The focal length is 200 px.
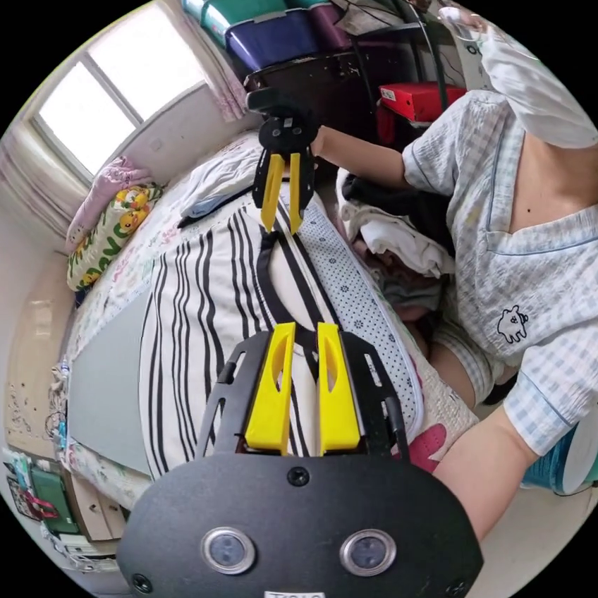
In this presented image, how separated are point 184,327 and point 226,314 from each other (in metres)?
0.139

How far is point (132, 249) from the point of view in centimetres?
113.8

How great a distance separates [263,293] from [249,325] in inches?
2.77

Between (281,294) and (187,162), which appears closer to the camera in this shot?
(281,294)

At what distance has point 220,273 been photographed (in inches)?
18.74

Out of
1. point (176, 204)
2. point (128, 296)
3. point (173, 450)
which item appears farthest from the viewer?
point (176, 204)

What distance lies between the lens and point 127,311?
25.85 inches

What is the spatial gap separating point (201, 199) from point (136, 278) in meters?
0.502

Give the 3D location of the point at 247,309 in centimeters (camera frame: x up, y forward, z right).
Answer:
(-1.9, 38.9, -10.3)

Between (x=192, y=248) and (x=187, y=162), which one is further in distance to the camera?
(x=187, y=162)

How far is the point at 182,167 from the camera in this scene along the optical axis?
71.02 inches

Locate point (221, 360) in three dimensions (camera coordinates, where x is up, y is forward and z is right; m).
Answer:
(-0.115, 0.349, -0.149)

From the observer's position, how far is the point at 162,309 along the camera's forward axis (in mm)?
515

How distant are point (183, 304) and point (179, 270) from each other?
6.21 inches

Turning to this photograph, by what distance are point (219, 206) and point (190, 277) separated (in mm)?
383

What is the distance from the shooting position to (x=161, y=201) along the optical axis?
1.465m

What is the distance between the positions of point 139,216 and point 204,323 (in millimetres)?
1846

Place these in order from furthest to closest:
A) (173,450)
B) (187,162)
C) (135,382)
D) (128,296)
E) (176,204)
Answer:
(187,162) > (176,204) > (128,296) > (135,382) > (173,450)

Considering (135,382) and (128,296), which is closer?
(135,382)

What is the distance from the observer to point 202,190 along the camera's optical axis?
755 mm

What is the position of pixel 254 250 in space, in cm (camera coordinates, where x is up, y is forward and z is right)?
(11.6, 46.4, -10.5)

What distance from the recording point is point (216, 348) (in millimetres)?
369

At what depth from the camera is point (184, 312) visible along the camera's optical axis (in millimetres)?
464
